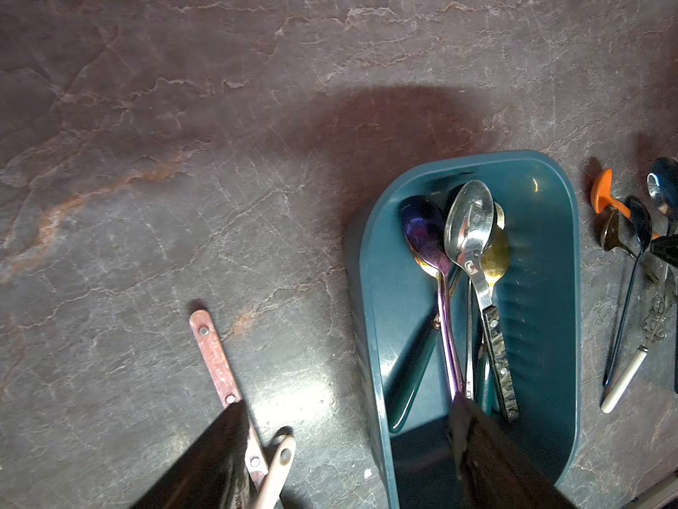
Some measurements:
**Question:** How much distance lies between the surface at (368, 160) and the surface at (22, 57), point to point?
[A] 3 inches
[B] 13 inches
[C] 8 inches
[D] 4 inches
**Answer:** C

**Question:** Depth of the surface at (373, 187) from the viewer?
[A] 15 inches
[B] 8 inches
**Answer:** B

**Question:** What depth would a depth sensor at the camera report for the surface at (32, 474)?
[A] 3 inches
[B] 7 inches
**Answer:** B

**Question:** I want to know how far the surface at (181, 52) is from the camera.
[A] 7 inches
[B] 3 inches
**Answer:** A

**Question:** Estimate how far from the lens the surface at (368, 160) is.
[A] 12 inches
[B] 8 inches
**Answer:** B

**Question:** Compute the norm of the vector from the surface at (232, 150) to the surface at (181, 52).
[A] 3 inches
[B] 1 inch
[C] 2 inches
[D] 5 inches
**Answer:** C

